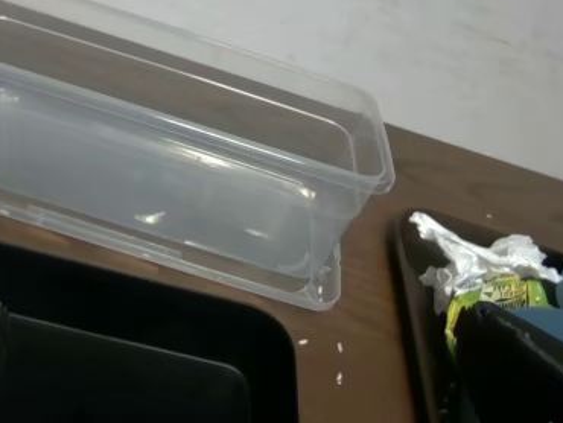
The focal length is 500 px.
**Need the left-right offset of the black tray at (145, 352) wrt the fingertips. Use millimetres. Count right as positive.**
-48

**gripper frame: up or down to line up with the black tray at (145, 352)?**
down

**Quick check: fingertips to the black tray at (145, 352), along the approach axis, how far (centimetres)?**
12.0

